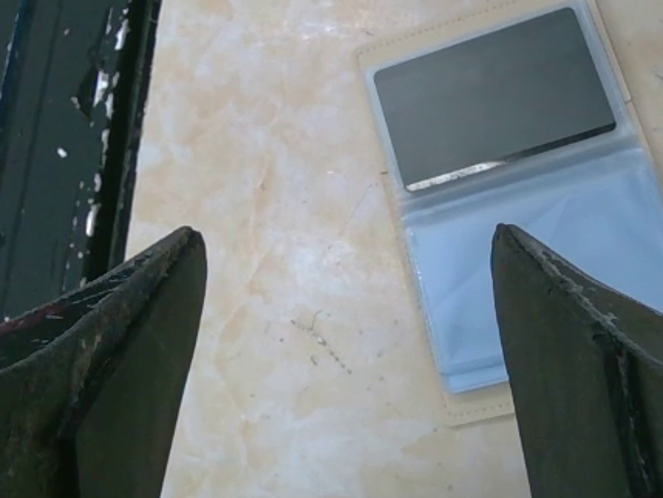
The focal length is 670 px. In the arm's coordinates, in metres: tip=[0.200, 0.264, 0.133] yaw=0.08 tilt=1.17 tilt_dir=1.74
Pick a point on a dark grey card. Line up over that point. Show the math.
Dark grey card: pixel (493, 96)
Spot straight below the gripper: (417, 289)
Error right in the picture ≈ 0.033 m
Error up in the picture ≈ 0.075 m
Picture right, in the arm's axes = (cos(yaw), sin(yaw)) = (cos(0.08), sin(0.08)) = (0.997, 0.080)
Picture up, in the arm's axes = (-sin(yaw), cos(yaw)) = (-0.080, 0.997)
Move = error right × picture right + error up × picture up = 0.033 × (0.997, 0.080) + 0.075 × (-0.080, 0.997) = (0.027, 0.077) m
New position = tip + move = (0.200, 0.264) + (0.027, 0.077) = (0.227, 0.341) m
Length of the move = √(0.027² + 0.077²) = 0.082 m
Lined up to begin with (within 0.02 m)? 0.082 ≥ 0.02, so no
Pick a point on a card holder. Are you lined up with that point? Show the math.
Card holder: pixel (452, 387)
Spot straight below the gripper: (417, 289)
Error right in the picture ≈ 0.012 m
Error up in the picture ≈ -0.036 m
Picture right, in the arm's axes = (cos(yaw), sin(yaw)) = (cos(0.08), sin(0.08)) = (0.997, 0.080)
Picture up, in the arm's axes = (-sin(yaw), cos(yaw)) = (-0.080, 0.997)
Move = error right × picture right + error up × picture up = 0.012 × (0.997, 0.080) + (-0.036) × (-0.080, 0.997) = (0.015, -0.035) m
New position = tip + move = (0.200, 0.264) + (0.015, -0.035) = (0.215, 0.229) m
Length of the move = √(0.015² + (-0.035)²) = 0.038 m
Lined up (within 0.02 m)? 0.038 ≥ 0.02, so no
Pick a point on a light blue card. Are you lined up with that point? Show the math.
Light blue card: pixel (609, 226)
Spot straight below the gripper: (417, 289)
Error right in the picture ≈ 0.072 m
Error up in the picture ≈ 0.020 m
Picture right, in the arm's axes = (cos(yaw), sin(yaw)) = (cos(0.08), sin(0.08)) = (0.997, 0.080)
Picture up, in the arm's axes = (-sin(yaw), cos(yaw)) = (-0.080, 0.997)
Move = error right × picture right + error up × picture up = 0.072 × (0.997, 0.080) + 0.020 × (-0.080, 0.997) = (0.070, 0.026) m
New position = tip + move = (0.200, 0.264) + (0.070, 0.026) = (0.270, 0.290) m
Length of the move = √(0.070² + 0.026²) = 0.075 m
Lined up (within 0.02 m)? 0.075 ≥ 0.02, so no
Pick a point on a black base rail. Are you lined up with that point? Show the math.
Black base rail: pixel (42, 8)
Spot straight below the gripper: (417, 289)
Error right in the picture ≈ -0.193 m
Error up in the picture ≈ 0.147 m
Picture right, in the arm's axes = (cos(yaw), sin(yaw)) = (cos(0.08), sin(0.08)) = (0.997, 0.080)
Picture up, in the arm's axes = (-sin(yaw), cos(yaw)) = (-0.080, 0.997)
Move = error right × picture right + error up × picture up = -0.193 × (0.997, 0.080) + 0.147 × (-0.080, 0.997) = (-0.204, 0.131) m
New position = tip + move = (0.200, 0.264) + (-0.204, 0.131) = (-0.004, 0.395) m
Length of the move = √((-0.204)² + 0.131²) = 0.242 m
Lined up (within 0.02 m)? 0.242 ≥ 0.02, so no
